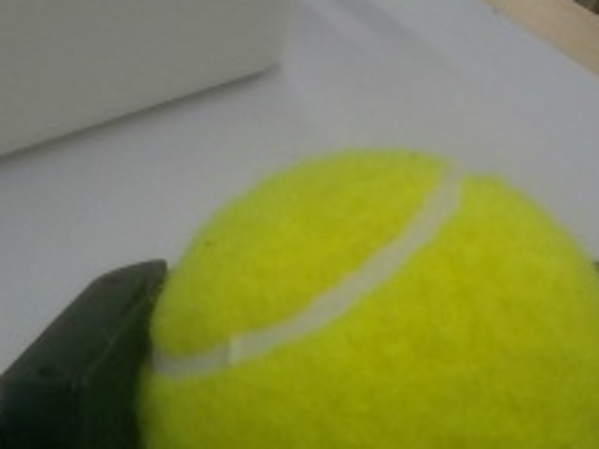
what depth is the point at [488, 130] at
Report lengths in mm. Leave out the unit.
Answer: 257
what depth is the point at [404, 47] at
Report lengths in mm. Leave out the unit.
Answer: 293
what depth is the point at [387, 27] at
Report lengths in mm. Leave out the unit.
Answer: 303
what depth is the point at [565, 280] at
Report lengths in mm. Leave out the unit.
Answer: 59
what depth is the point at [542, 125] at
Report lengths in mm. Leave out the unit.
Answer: 265
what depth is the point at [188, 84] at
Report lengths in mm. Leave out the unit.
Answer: 238
